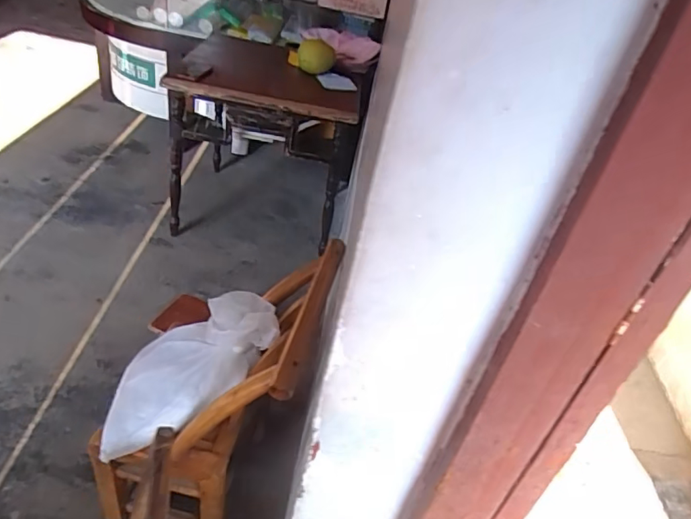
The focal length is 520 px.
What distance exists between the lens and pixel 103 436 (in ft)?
3.372

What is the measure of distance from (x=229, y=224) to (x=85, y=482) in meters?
1.195

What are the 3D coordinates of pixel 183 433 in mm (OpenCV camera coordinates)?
(-306, 330, 1001)

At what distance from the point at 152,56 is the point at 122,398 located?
1946 mm

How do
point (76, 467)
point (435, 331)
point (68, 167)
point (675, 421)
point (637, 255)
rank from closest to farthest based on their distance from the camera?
point (637, 255) < point (435, 331) < point (76, 467) < point (675, 421) < point (68, 167)

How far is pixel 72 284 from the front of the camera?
1849mm

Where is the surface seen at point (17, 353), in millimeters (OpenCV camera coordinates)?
(-992, 286, 1609)

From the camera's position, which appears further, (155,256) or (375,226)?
(155,256)

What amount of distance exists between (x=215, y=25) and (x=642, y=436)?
2442mm

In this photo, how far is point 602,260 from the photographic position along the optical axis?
45.5 cm

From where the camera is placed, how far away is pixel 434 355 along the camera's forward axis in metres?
0.598

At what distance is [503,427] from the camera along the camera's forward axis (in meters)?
0.592

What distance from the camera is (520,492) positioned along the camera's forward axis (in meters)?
0.679

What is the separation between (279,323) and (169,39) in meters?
1.850

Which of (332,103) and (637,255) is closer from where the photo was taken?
(637,255)

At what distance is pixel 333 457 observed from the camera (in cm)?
73.2

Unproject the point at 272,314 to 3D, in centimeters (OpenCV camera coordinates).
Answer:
(-14.4, 10.9, 104.1)

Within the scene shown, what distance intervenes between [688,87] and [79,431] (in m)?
1.557

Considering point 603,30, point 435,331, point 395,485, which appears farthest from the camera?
point 395,485

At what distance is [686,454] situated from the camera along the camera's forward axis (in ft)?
5.774

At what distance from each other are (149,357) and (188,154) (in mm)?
1652

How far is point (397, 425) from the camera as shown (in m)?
0.672

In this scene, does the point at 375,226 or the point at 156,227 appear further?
the point at 156,227
